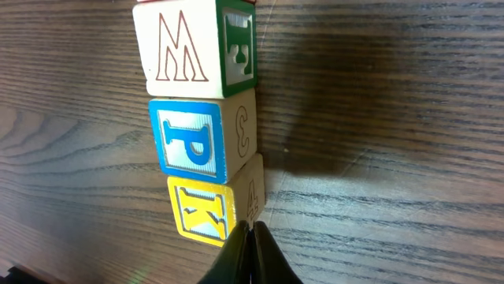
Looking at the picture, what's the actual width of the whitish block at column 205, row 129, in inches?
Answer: 1.6 inches
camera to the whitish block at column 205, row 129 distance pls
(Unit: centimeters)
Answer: 8.6 centimeters
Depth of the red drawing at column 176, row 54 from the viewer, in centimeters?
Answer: 8.0 centimeters
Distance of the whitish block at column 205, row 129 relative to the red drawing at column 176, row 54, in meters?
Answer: 0.026 meters
